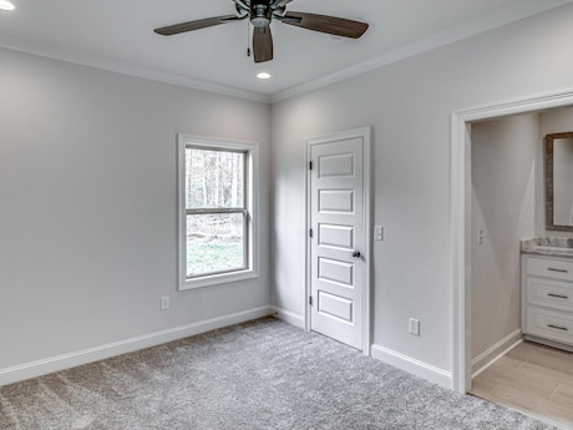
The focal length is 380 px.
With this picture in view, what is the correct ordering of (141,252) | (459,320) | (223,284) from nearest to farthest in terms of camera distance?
(459,320) < (141,252) < (223,284)

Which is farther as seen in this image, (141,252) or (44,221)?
(141,252)

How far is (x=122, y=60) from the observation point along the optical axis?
326cm

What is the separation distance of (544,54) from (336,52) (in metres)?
1.46

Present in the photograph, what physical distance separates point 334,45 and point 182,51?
4.09 ft

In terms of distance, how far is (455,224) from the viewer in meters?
2.79

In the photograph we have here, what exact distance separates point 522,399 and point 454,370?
48cm

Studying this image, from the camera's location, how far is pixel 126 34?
2.73m

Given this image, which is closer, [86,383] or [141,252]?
[86,383]

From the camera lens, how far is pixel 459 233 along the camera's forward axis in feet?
9.12

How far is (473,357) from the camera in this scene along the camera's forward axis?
3.22m

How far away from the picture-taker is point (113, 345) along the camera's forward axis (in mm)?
3393

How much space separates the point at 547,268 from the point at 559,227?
53cm

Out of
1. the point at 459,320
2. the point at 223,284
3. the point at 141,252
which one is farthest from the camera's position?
the point at 223,284

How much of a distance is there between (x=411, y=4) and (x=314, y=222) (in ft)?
7.17

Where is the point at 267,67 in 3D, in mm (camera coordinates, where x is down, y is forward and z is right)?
(-1374, 3463, -183)

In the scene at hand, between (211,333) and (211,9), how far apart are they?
3.02 m

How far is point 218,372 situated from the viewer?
10.2 feet

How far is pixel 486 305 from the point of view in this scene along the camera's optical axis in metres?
3.37

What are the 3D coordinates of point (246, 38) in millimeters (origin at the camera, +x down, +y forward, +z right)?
(-1338, 2790, -308)

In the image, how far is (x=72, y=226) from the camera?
3.11 metres

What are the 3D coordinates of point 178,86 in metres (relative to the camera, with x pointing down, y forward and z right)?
(-1.29, 3.70, -1.08)

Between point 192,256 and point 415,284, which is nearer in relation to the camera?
point 415,284
